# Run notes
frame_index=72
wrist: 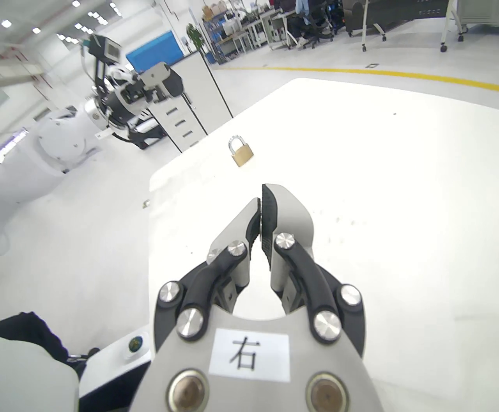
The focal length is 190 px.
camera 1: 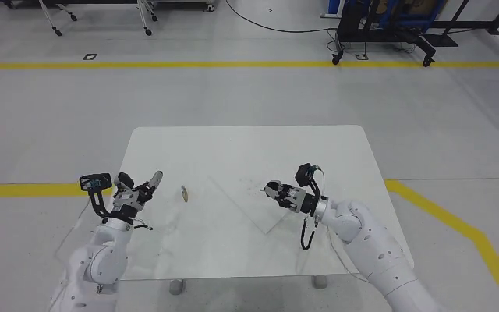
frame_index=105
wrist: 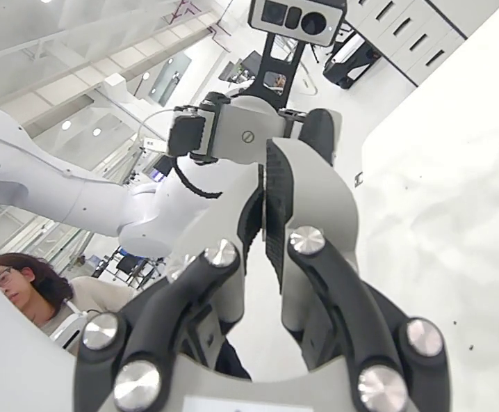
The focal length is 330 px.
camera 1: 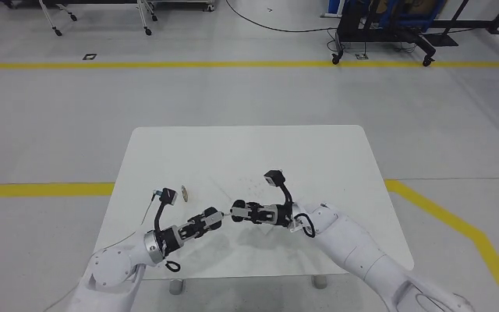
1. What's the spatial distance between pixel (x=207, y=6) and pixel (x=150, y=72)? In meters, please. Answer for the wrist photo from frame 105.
1.60 metres.
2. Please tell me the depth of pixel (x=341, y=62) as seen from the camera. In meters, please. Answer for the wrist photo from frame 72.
2.45 metres.
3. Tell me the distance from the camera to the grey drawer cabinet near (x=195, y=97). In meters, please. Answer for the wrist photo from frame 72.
1.84 metres.
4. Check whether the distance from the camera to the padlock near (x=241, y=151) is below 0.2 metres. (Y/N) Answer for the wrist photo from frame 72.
N.
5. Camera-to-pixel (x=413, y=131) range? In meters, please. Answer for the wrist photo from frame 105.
0.45 metres.
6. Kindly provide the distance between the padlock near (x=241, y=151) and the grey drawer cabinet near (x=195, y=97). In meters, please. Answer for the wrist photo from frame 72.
1.77 metres.
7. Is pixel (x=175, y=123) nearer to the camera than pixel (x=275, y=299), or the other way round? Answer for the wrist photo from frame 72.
Pixel (x=275, y=299).
